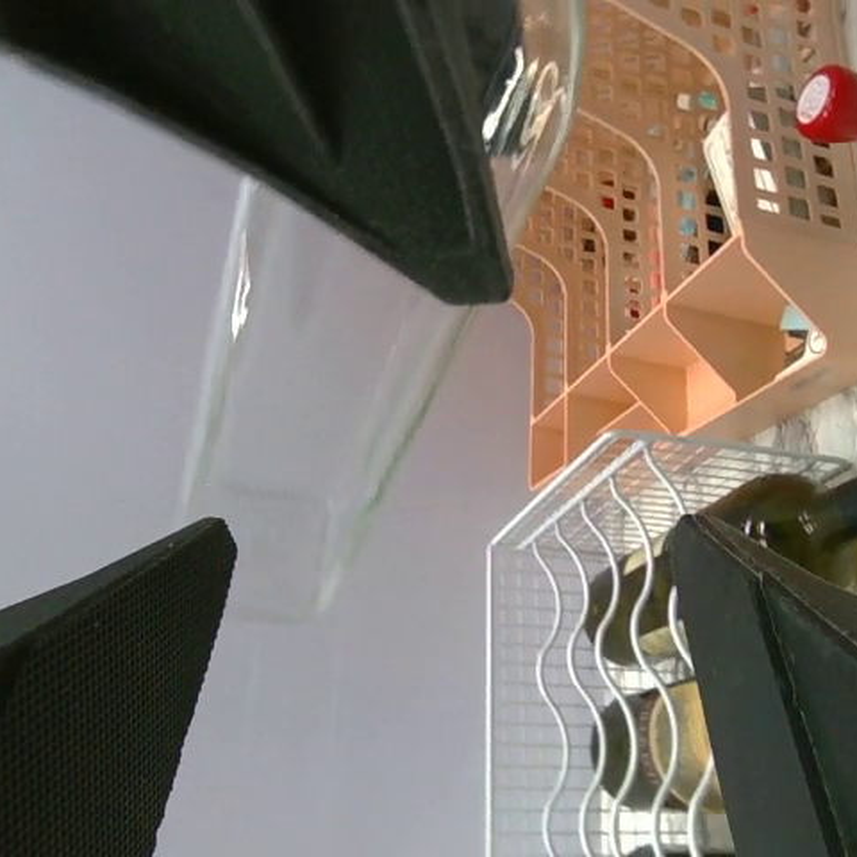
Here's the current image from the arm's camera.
To line the gripper up with the red cap at pixel (841, 106), it needs to move eighteen centimetres to the right.
Moving straight along its axis, the tool tip reaches the level of the bottle at pixel (806, 518) after thirteen centimetres.
The gap between the jaw tips and the rack at pixel (684, 325) is about thirty-six centimetres.
The left/right displacement of the bottle at pixel (806, 518) relative to the tool tip is sixteen centimetres to the right.
In this image, the depth of the red cap at pixel (841, 106) is roughly thirty-seven centimetres.
